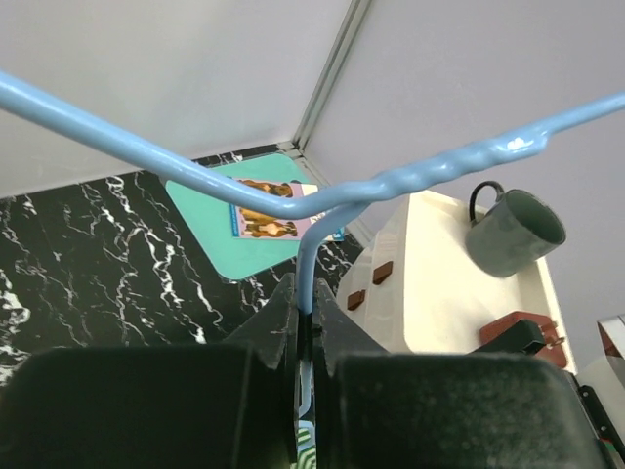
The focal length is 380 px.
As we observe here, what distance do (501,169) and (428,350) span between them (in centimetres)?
40.2

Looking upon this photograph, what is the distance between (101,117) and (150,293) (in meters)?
0.286

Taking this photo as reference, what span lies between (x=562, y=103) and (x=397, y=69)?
0.295m

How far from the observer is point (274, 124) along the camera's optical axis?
2.884 ft

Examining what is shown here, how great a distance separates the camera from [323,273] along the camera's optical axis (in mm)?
730

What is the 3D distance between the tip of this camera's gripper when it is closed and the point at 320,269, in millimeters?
585

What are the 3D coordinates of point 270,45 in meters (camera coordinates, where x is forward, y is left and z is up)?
(0.688, 0.080, 0.350)

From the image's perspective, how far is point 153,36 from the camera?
543mm

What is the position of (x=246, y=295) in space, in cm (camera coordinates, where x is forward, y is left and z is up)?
(64.0, 11.3, -9.6)

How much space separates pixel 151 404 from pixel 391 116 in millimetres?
802

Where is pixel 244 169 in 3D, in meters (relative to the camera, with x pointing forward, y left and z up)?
(0.817, 0.149, 0.147)

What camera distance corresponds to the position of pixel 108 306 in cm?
54.7

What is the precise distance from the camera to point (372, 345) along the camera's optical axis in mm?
87

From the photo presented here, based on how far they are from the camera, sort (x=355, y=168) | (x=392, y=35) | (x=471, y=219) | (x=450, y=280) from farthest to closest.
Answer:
(x=355, y=168) → (x=392, y=35) → (x=471, y=219) → (x=450, y=280)

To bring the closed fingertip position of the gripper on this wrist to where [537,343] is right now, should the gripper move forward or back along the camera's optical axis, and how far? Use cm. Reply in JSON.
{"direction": "forward", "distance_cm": 10.1}

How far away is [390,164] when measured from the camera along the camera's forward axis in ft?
2.660

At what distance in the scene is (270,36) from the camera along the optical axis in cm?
67.2

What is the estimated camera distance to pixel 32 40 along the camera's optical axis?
456 mm

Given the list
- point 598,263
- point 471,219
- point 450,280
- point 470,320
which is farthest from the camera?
point 598,263

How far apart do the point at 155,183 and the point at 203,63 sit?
0.769 feet

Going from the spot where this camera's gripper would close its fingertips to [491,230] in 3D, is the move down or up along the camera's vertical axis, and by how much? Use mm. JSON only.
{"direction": "up", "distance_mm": 30}

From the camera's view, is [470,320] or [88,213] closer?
[470,320]

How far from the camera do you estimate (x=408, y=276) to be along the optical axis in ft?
1.467

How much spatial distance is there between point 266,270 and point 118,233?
252 mm

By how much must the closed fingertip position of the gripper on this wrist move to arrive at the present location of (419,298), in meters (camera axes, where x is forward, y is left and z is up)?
(0.284, -0.122, -0.049)

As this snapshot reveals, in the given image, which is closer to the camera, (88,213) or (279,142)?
(88,213)

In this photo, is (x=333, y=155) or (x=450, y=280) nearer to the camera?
(x=450, y=280)
